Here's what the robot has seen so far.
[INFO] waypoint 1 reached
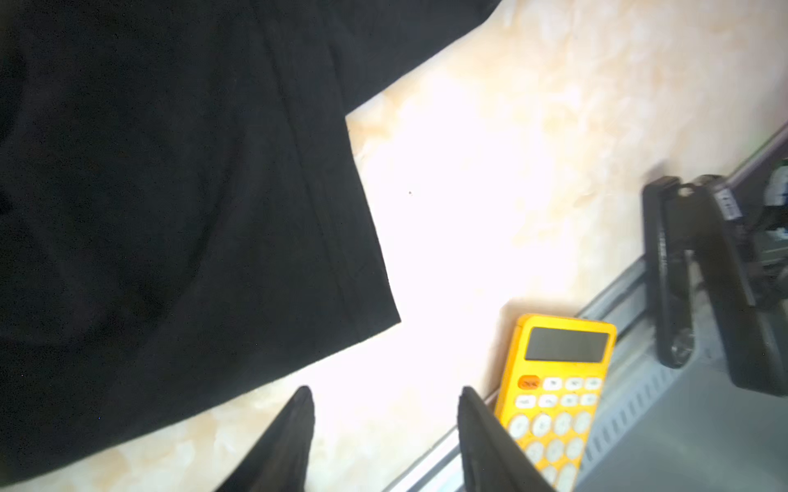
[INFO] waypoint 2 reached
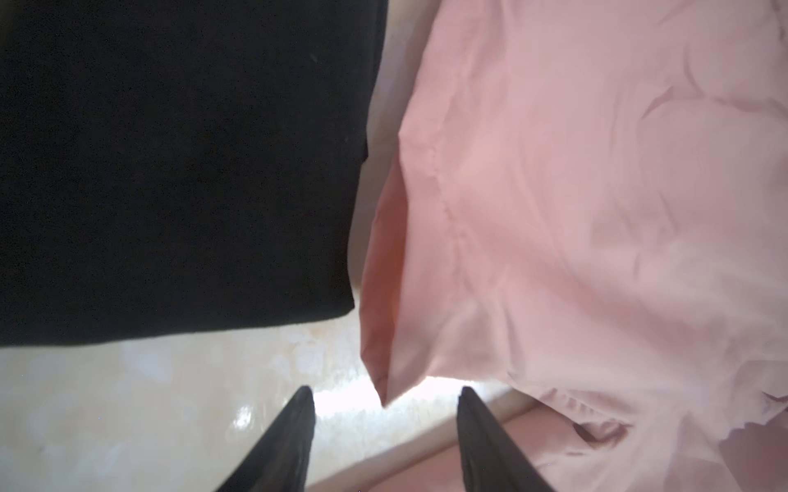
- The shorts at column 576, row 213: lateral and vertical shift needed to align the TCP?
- right: 114 mm and up: 31 mm
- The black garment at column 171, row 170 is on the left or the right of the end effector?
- left
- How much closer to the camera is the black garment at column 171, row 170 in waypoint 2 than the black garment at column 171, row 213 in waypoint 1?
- 34 mm
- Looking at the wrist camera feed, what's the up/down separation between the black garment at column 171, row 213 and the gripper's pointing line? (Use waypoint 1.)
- up: 47 mm
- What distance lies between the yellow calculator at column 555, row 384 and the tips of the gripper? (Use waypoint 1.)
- 147 mm
